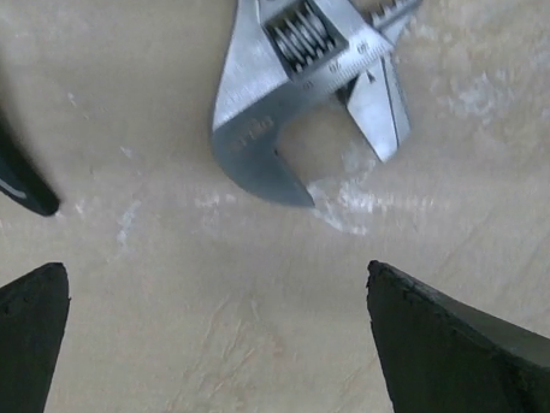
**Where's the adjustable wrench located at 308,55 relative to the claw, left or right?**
right

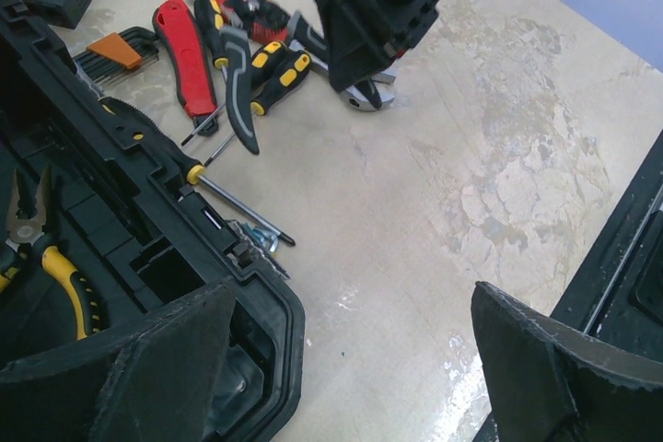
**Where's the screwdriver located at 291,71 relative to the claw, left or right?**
left

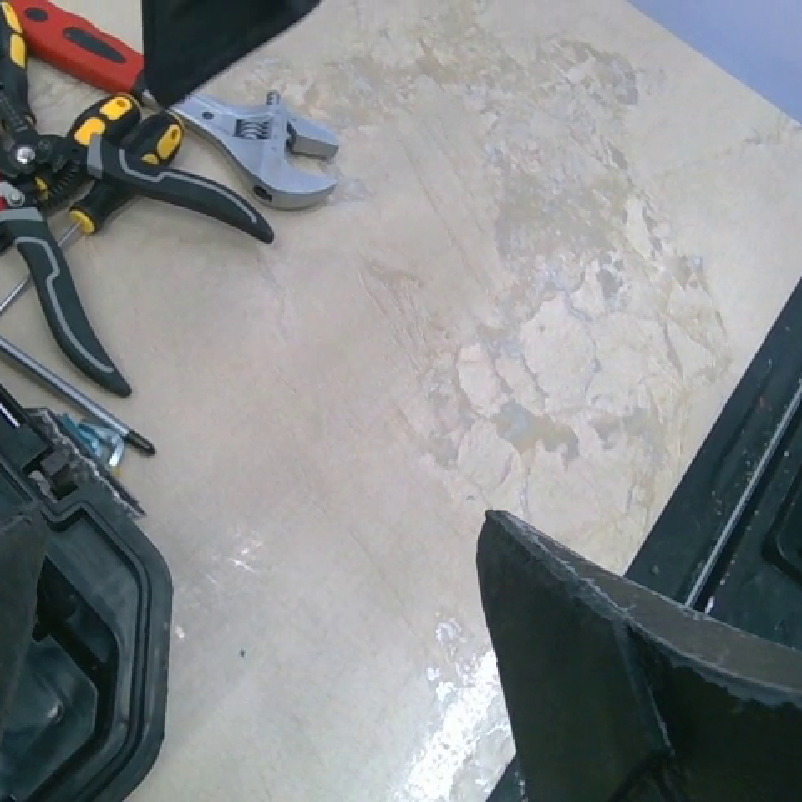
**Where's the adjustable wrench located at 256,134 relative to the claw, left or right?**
left

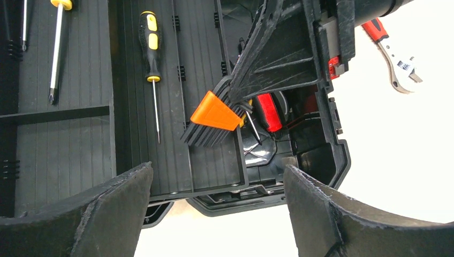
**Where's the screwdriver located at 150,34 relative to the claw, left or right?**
left

